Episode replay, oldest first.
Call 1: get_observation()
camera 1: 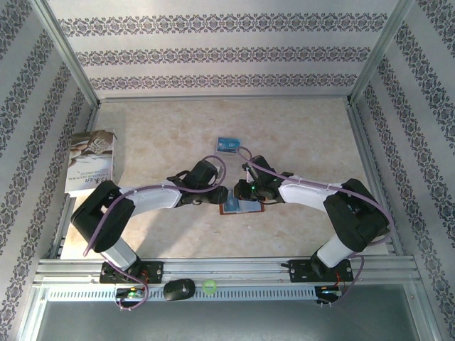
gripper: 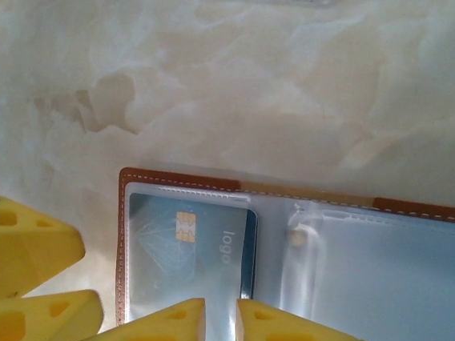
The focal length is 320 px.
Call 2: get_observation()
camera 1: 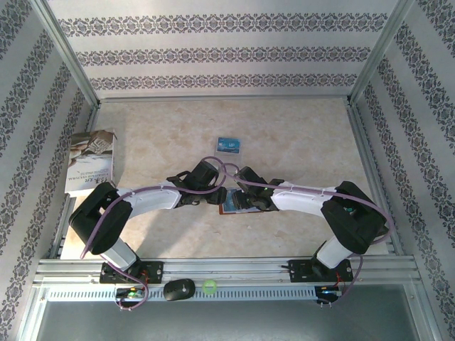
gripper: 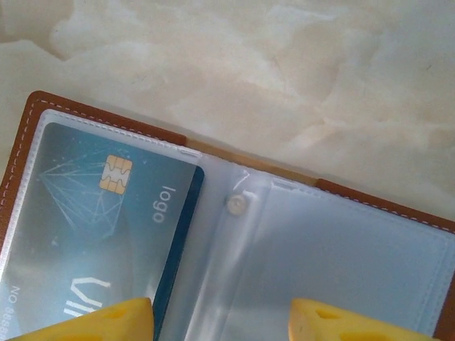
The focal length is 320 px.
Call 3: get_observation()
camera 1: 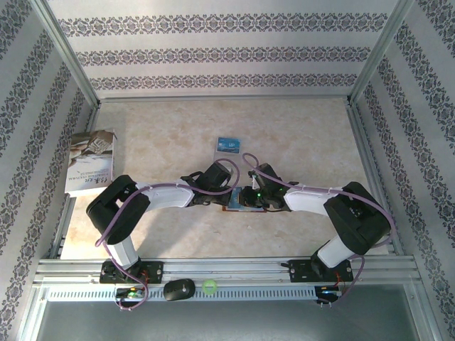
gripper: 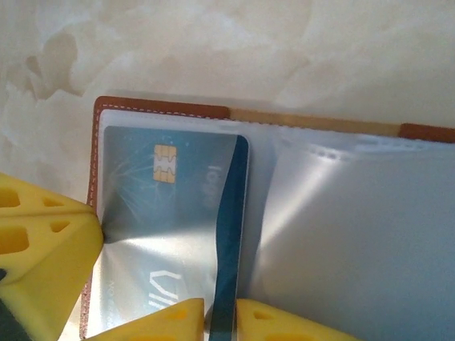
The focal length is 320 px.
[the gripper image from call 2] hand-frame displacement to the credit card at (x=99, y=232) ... 3.9 centimetres left, 1.8 centimetres up, 1.6 centimetres forward
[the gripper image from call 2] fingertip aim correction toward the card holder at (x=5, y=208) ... 7.8 centimetres left, 1.9 centimetres up
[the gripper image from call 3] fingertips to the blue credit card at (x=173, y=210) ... 3.5 centimetres
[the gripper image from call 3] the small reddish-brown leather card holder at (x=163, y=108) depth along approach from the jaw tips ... 4.0 centimetres
